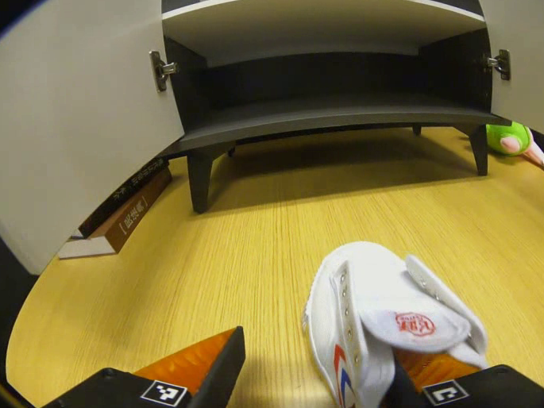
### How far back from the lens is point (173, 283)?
255mm

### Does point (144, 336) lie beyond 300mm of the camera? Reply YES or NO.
NO

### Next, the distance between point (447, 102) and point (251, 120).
332mm

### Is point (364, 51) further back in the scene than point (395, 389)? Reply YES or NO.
YES

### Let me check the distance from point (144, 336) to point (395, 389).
224mm

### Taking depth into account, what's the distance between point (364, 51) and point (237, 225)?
521mm

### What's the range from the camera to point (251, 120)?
324mm

